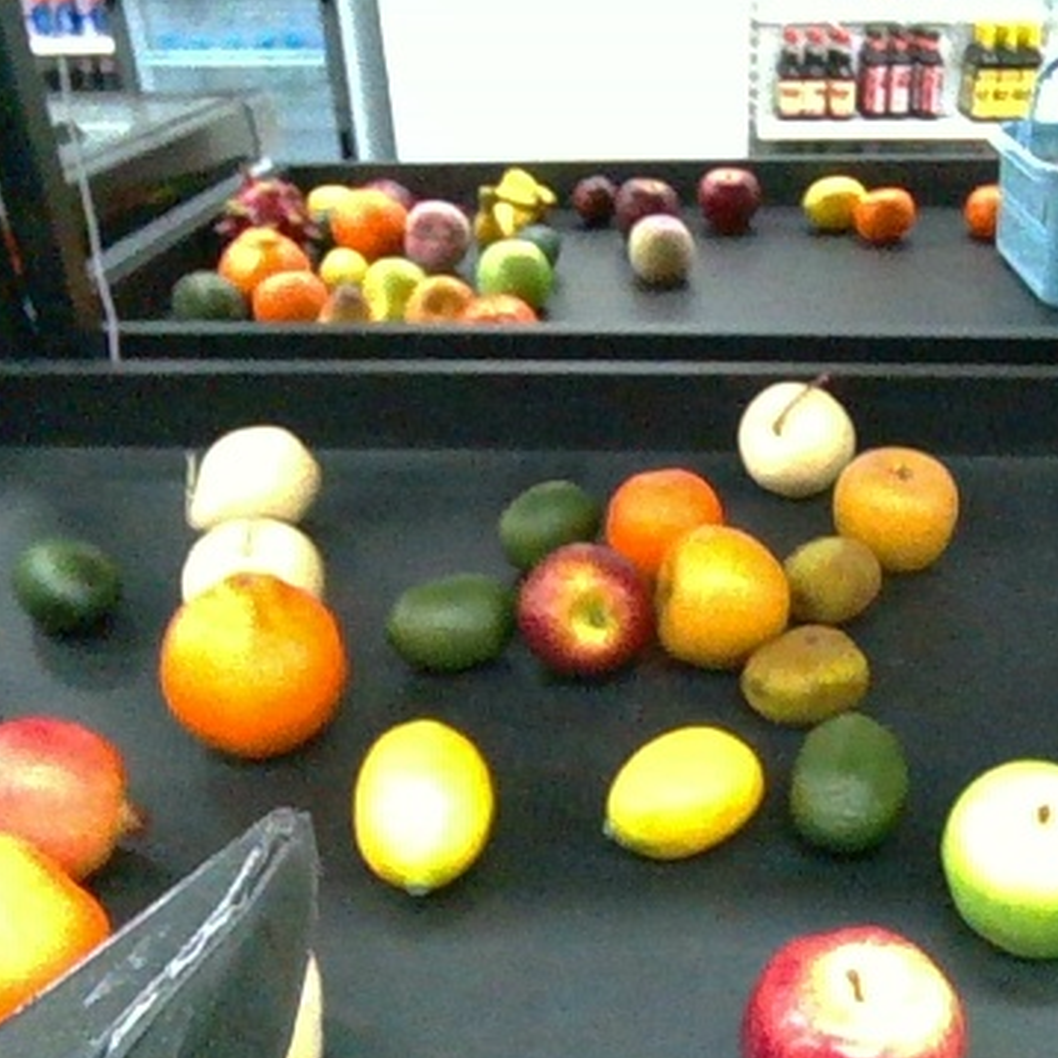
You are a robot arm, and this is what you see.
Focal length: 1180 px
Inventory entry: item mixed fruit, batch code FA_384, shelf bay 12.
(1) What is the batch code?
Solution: The batch code is FA_384.
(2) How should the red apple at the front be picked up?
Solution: Grip it gently around its sides, so it doesn't bruise or roll away.
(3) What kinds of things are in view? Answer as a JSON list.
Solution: ["apples", "lemons", "oranges", "pears", "kiwis", "avocados", "bottles", "blue basket", "black trays"]
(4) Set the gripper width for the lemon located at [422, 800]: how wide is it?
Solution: Around 2.8 inches.
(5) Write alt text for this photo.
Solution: Assorted fruit spread across black display trays, with bottles on a shelf in the background.
